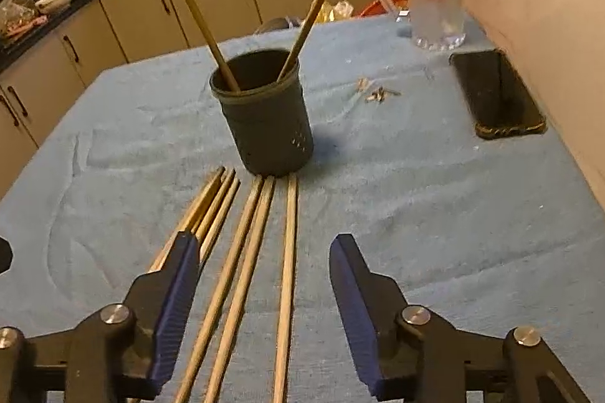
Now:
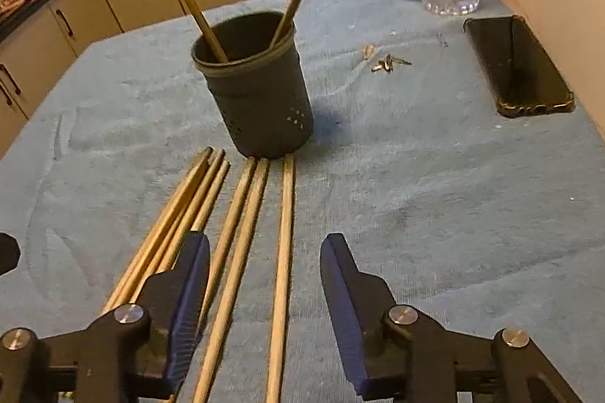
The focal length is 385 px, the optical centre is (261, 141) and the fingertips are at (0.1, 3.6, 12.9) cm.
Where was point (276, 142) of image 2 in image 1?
[281, 162]
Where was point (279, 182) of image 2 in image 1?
[284, 196]
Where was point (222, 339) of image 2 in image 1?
[235, 327]
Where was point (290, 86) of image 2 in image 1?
[294, 114]
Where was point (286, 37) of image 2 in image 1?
[292, 71]
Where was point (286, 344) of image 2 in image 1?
[291, 330]
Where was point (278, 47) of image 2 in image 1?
[285, 80]
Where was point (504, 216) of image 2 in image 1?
[481, 222]
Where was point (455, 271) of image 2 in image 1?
[437, 268]
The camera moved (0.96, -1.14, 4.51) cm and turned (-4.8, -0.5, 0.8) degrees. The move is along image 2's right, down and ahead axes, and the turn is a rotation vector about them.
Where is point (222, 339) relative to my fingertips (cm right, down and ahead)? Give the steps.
In image 1: (235, 327)
Lens distortion: significant, but it mostly cancels in the depth
With the camera's turn undone = (235, 327) rotated by (4.8, 0.5, -0.8) degrees = (242, 289)
Parallax in y = 289 - 339 = -50 px
Pixels from centre = 289 - 141 = 148 px
Depth = (focal length · move down - pixels from centre · move ahead) / parallax = (385 · (-1.14) - 148 · 4.51) / (-50) = (-438.9 - 667.48) / (-50) = -1106.38 / (-50) = 22.1 cm
Right of the camera ≈ -2.5 cm
Down from the camera ≈ 12.5 cm
From the fingertips = (right, down, depth) - fingertips = (-2.5, 12.5, 22.1) - (0.1, 3.6, 12.9) = (-2.6, 8.9, 9.2) cm
Between the fingers? no
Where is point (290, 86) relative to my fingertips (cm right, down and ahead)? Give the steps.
In image 1: (294, 114)
Lens distortion: small
With the camera's turn undone = (294, 114) rotated by (4.8, 0.5, -0.8) degrees = (297, 81)
Parallax in x = 297 - 290 = 7 px, too small to triangulate
Depth ≈ 28.8 cm
Right of the camera = (x - centre x) · depth / focal length = (290 - 261) · 28.8 / 385 = 2.2 cm
Down from the camera = (y - centre y) · depth / focal length = (86 - 141) · 28.8 / 385 = -4.1 cm
From the fingertips = (right, down, depth) - fingertips = (2.2, -4.1, 28.8) - (0.1, 3.6, 12.9) = (2.1, -7.7, 15.9) cm
Between the fingers? no
